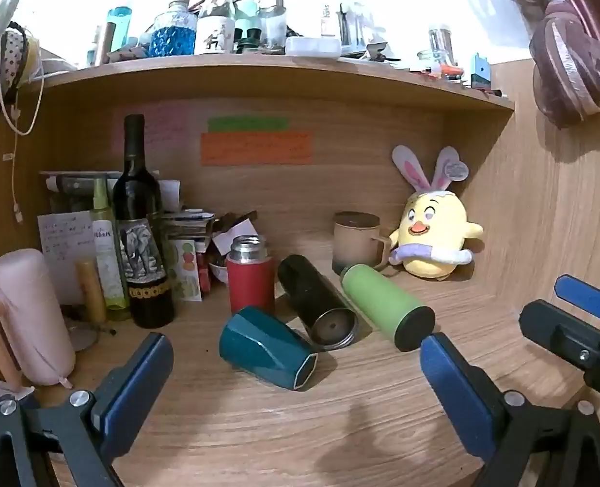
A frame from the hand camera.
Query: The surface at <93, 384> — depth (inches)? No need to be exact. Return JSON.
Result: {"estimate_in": 10}
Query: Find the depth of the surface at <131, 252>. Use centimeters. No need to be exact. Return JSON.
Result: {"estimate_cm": 34}
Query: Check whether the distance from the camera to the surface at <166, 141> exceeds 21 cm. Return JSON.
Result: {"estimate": true}
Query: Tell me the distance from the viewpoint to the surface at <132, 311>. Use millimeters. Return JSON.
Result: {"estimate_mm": 377}
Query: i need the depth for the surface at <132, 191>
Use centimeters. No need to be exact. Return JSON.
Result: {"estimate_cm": 33}
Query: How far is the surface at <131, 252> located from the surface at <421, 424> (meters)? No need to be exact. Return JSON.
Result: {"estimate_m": 0.39}
